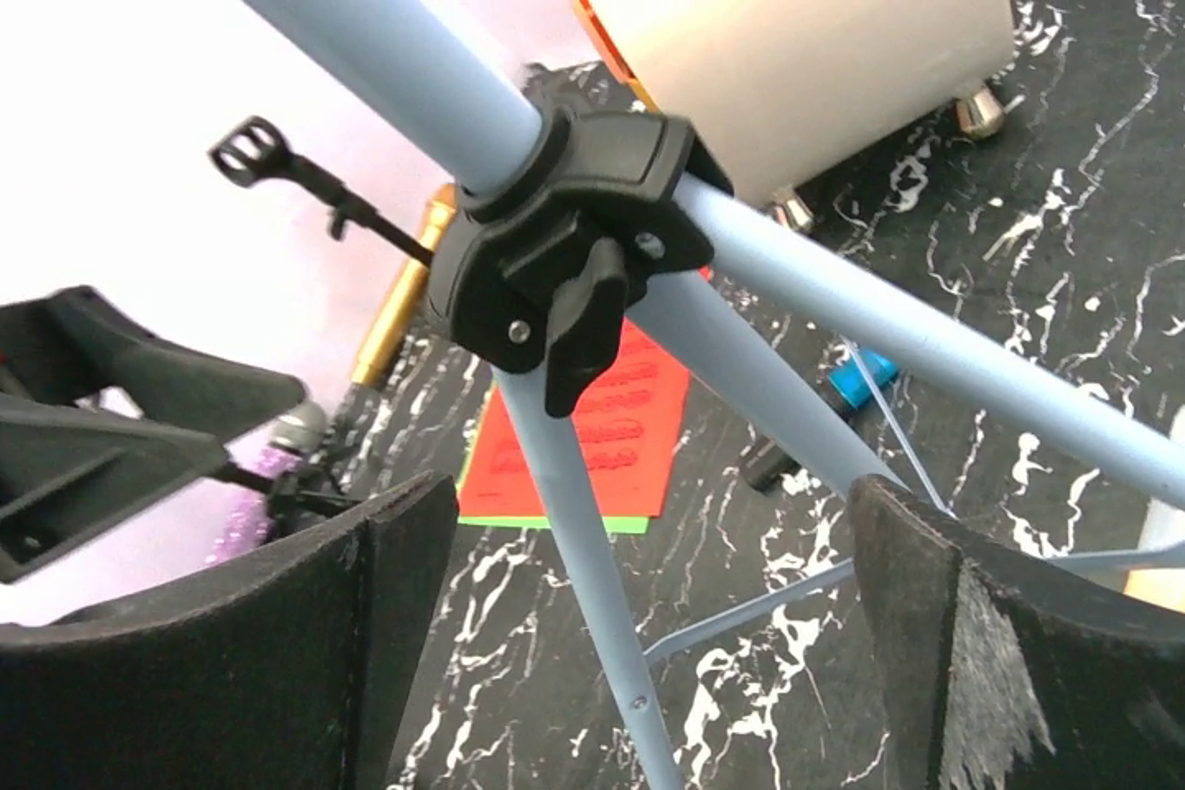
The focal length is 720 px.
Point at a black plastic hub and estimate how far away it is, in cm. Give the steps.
Position in the image: (555, 246)
Edges: (471, 351), (683, 118)
Size in the image = √((683 - 471)² + (351 - 118)²) = 315 px
Real size ≈ 5.5 cm
Distance from the camera = focal length × real size / size in the image = 720 × 5.5 / 315 = 12.6 cm
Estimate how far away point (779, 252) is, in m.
0.128
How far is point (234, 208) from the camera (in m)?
0.695
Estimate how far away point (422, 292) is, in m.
0.749
